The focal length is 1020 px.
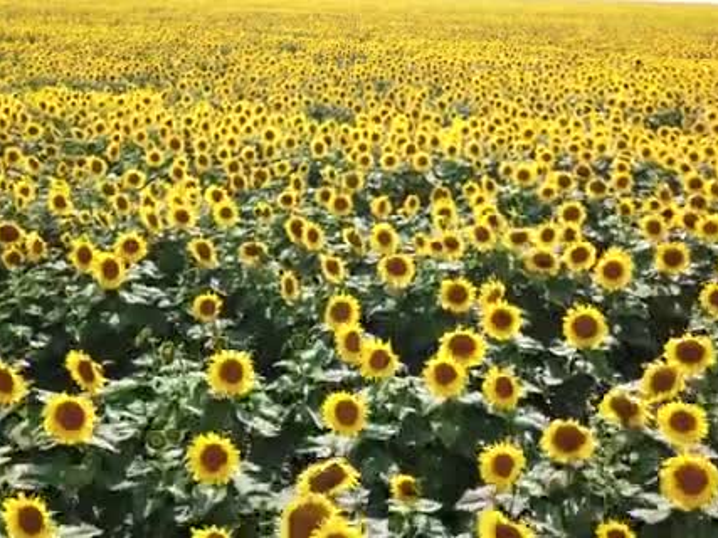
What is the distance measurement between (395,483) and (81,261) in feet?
11.0

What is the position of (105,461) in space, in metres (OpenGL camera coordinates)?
(-1.11, -0.84, -4.46)

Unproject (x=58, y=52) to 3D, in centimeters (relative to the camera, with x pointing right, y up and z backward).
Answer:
(-719, 516, -2427)

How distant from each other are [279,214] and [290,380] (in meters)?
2.94

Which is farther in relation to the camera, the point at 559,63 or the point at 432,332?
the point at 559,63

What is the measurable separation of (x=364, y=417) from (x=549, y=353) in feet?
6.30

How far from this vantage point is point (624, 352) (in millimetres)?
6703

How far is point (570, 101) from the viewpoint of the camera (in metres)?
16.2

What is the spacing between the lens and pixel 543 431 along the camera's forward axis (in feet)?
14.8

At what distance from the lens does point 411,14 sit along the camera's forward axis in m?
49.9

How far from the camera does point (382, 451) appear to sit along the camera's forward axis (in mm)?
4551

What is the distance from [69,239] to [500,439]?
4.27 metres

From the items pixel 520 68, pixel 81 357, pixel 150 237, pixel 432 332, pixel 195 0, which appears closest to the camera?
pixel 81 357

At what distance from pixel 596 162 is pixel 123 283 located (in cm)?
549

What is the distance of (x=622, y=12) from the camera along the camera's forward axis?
59.8 m

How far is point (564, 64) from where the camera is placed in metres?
24.1

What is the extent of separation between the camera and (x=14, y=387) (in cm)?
462

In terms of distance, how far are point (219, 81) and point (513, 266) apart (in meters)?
12.1

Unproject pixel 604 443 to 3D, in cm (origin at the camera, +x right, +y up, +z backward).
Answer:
(107, -76, -448)

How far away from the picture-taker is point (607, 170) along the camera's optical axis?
1018 centimetres

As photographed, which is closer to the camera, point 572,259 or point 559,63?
point 572,259

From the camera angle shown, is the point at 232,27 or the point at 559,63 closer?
the point at 559,63

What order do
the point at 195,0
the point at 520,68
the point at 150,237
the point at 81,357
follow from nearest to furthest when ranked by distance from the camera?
the point at 81,357 < the point at 150,237 < the point at 520,68 < the point at 195,0
